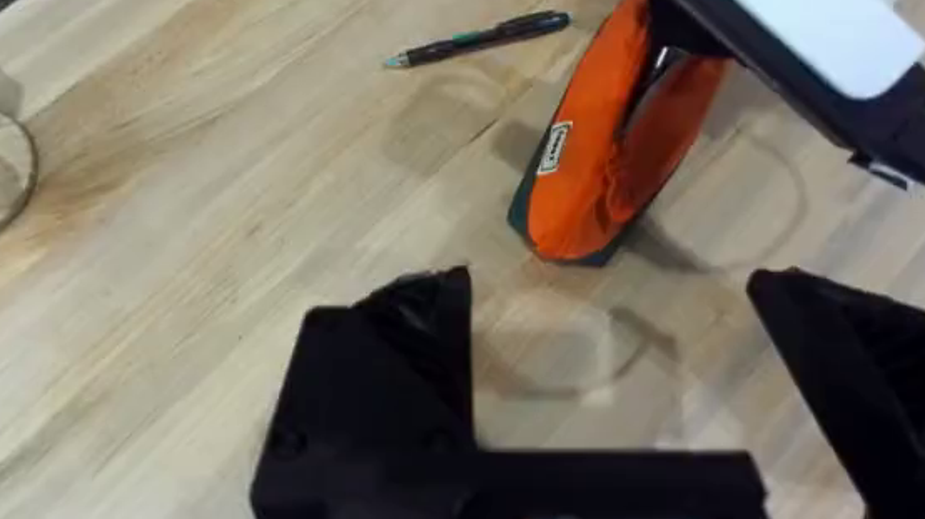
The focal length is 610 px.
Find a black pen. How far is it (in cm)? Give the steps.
Position in the image: (480, 40)
Opposite edges: (386, 62), (570, 16)
Size in pixels = √((570 - 386)² + (62 - 16)²) = 190 px
True size ≈ 14.5 cm
Depth = focal length · true size / size in pixels = 610 · 14.5 / 190 = 46.6 cm
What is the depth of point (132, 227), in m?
0.415
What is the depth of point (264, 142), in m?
0.435
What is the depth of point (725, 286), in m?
0.424
